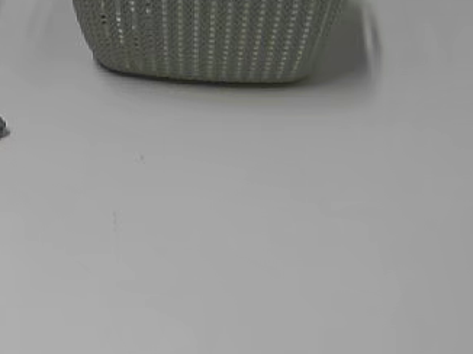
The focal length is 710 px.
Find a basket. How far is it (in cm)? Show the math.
Pixel: (228, 19)
Endpoints: (79, 18), (332, 18)
Size in the image = 332 - 79 = 253 px
Physical size: about 18.0 cm
Depth = focal length * physical size / size in the image = 710 * 18.0 / 253 = 50.5 cm
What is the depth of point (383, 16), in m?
0.607
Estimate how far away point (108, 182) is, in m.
0.470
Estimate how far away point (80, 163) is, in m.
0.481
